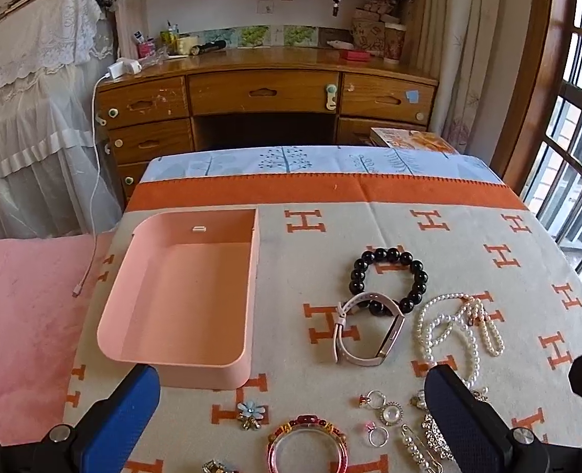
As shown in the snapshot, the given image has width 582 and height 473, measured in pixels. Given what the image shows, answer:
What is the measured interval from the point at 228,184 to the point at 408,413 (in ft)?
1.234

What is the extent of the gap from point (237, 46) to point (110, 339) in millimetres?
1458

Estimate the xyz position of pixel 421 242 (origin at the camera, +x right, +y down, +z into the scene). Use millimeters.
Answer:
(162, 5, 369)

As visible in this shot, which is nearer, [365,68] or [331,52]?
[365,68]

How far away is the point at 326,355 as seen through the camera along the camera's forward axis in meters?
0.257

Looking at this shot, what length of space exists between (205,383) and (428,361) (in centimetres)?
19.5

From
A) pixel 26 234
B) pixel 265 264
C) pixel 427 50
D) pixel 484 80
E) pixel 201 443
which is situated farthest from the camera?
pixel 26 234

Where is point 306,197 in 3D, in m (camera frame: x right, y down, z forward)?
(0.021, -0.053, 0.430)

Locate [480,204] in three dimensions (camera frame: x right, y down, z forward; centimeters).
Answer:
(30.7, -6.1, 44.7)

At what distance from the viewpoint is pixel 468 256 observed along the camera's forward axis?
0.354 metres

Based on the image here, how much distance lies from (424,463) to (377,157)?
48.2 cm

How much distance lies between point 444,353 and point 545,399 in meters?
0.133

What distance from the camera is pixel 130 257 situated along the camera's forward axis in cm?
28.7

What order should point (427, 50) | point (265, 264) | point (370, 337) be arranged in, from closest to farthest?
point (370, 337) < point (265, 264) < point (427, 50)

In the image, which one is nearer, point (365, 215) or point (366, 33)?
point (365, 215)

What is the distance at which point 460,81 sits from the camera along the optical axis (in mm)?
884

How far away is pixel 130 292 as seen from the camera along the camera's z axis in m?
0.283

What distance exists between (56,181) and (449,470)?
1388 millimetres

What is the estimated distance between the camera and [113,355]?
22.4 centimetres

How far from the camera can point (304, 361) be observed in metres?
0.252

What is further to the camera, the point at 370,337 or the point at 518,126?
the point at 518,126

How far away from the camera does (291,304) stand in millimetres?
297

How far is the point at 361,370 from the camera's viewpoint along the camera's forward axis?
246mm
